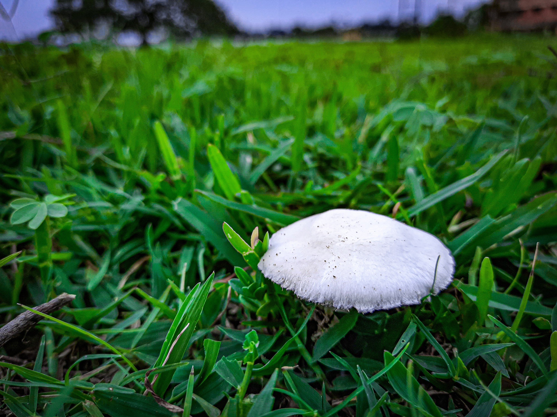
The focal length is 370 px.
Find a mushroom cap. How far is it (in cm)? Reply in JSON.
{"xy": [356, 260], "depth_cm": 12.6}
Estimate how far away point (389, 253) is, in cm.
13.0
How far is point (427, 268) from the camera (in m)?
0.129
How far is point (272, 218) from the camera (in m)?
0.177
